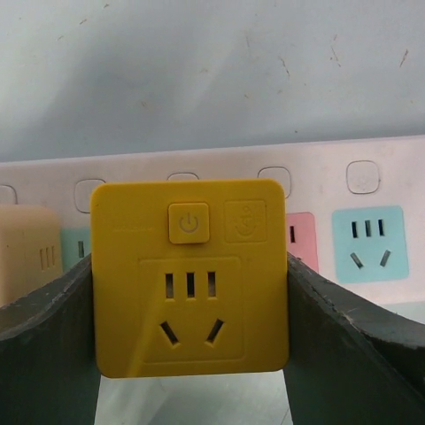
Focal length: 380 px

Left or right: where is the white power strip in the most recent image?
right

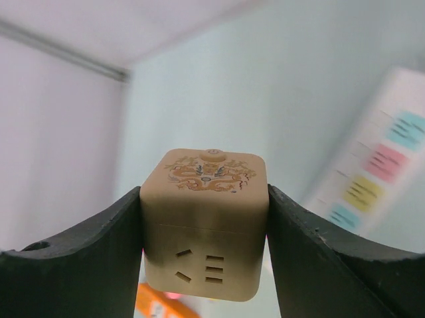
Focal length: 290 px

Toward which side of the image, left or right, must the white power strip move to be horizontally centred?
left

